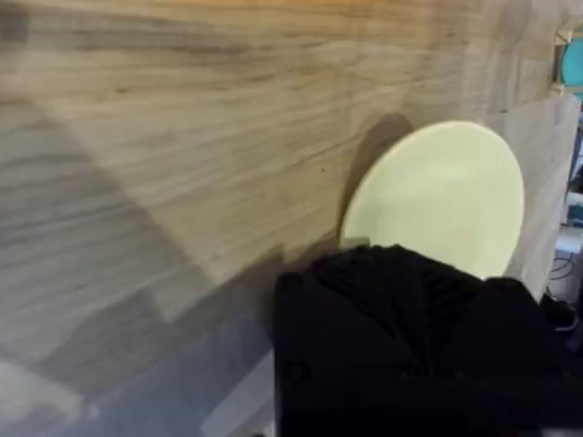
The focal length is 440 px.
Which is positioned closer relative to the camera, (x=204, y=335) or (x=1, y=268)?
(x=1, y=268)

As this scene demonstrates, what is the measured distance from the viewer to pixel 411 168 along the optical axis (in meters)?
0.210

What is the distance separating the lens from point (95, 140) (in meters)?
0.099

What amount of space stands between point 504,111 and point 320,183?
1.044 feet

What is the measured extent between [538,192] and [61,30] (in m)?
0.740

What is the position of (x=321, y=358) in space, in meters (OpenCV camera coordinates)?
(0.008, 0.037, 0.118)

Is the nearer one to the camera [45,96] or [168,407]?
[45,96]

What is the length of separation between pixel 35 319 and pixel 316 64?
0.125m

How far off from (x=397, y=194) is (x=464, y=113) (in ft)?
0.485

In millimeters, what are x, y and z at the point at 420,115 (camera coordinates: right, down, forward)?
(73, -59, 258)

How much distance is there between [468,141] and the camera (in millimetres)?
213

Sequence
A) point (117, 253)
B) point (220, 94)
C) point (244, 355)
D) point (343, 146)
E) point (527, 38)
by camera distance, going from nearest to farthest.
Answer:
point (117, 253)
point (220, 94)
point (244, 355)
point (343, 146)
point (527, 38)

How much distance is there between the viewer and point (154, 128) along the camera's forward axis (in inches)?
4.40

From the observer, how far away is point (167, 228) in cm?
12.0

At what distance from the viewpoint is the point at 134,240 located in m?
0.112

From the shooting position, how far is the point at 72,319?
0.101 meters

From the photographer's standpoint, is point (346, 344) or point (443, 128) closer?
point (346, 344)

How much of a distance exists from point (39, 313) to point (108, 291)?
17 mm

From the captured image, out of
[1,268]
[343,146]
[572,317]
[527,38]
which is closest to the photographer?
[1,268]

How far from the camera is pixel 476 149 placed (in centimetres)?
21.7

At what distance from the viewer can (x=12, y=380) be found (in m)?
0.092

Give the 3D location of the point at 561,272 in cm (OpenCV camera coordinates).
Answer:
(136.5, 27.5, 233.1)

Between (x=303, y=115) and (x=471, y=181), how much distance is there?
0.103 metres
